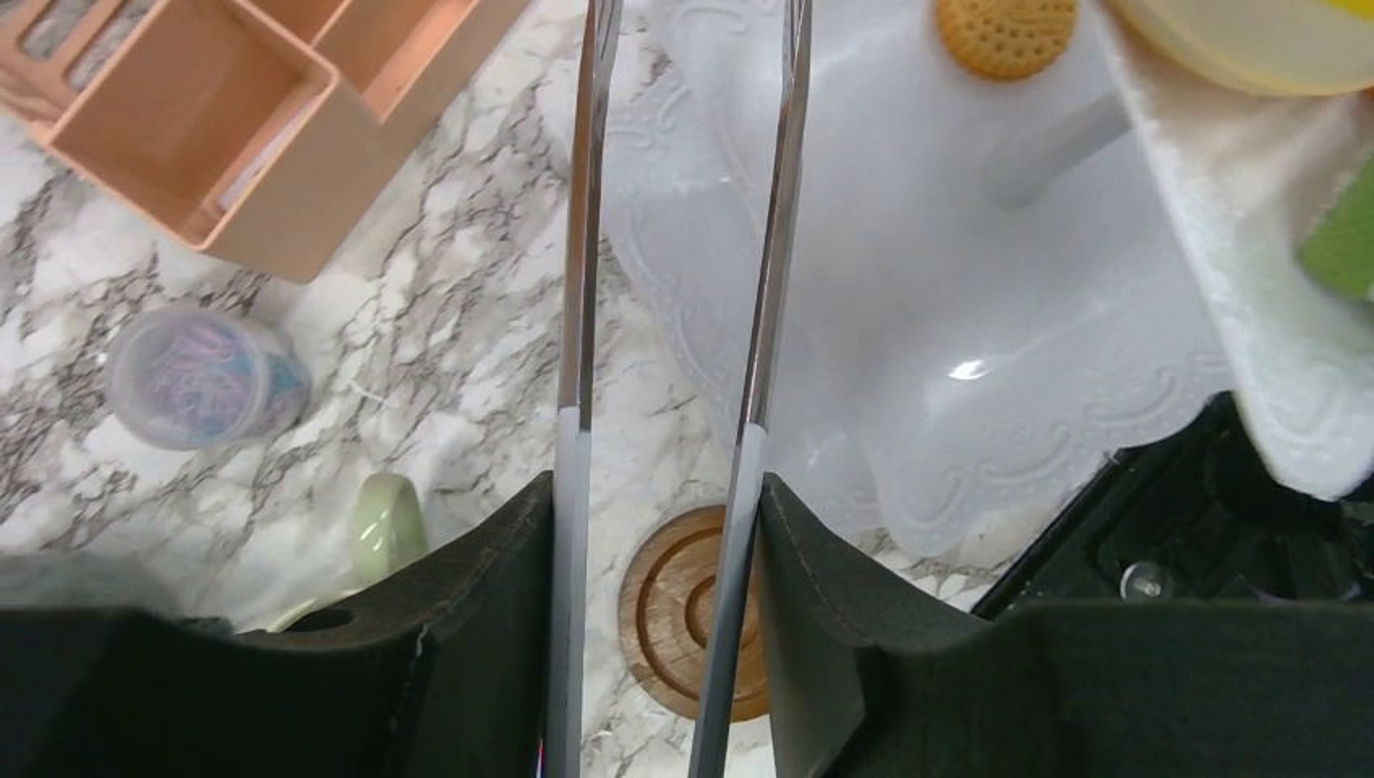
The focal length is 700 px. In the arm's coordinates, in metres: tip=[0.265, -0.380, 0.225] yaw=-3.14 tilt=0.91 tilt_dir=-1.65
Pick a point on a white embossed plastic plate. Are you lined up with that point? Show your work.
White embossed plastic plate: pixel (998, 341)
Going straight down, the gripper lands at: (631, 446)
Gap right in the image ≈ 0.118 m
Gap up in the image ≈ 0.040 m
Image right, in the arm's axes = (cos(yaw), sin(yaw)) = (cos(-3.14), sin(-3.14)) = (-1.000, -0.002)
Image up, in the arm's axes = (-sin(yaw), cos(yaw)) = (0.002, -1.000)
Move = gap right × image right + gap up × image up = 0.118 × (-1.000, -0.002) + 0.040 × (0.002, -1.000) = (-0.118, -0.040) m
Goal = tip + move = (0.265, -0.380) + (-0.118, -0.040) = (0.147, -0.420) m
Distance to move = √((-0.118)² + (-0.040)²) = 0.125 m
Lined up (within 0.02 m)? 0.125 ≥ 0.02, so no
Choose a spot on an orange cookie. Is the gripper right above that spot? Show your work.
Orange cookie: pixel (1003, 36)
Going straight down, the gripper lands at: (631, 446)
Gap right in the image ≈ 0.116 m
Gap up in the image ≈ 0.138 m
Image right, in the arm's axes = (cos(yaw), sin(yaw)) = (cos(-3.14), sin(-3.14)) = (-1.000, -0.002)
Image up, in the arm's axes = (-sin(yaw), cos(yaw)) = (0.002, -1.000)
Move = gap right × image right + gap up × image up = 0.116 × (-1.000, -0.002) + 0.138 × (0.002, -1.000) = (-0.116, -0.138) m
Goal = tip + move = (0.265, -0.380) + (-0.116, -0.138) = (0.149, -0.518) m
Distance to move = √((-0.116)² + (-0.138)²) = 0.180 m
Lined up (within 0.02 m)? 0.180 ≥ 0.02, so no
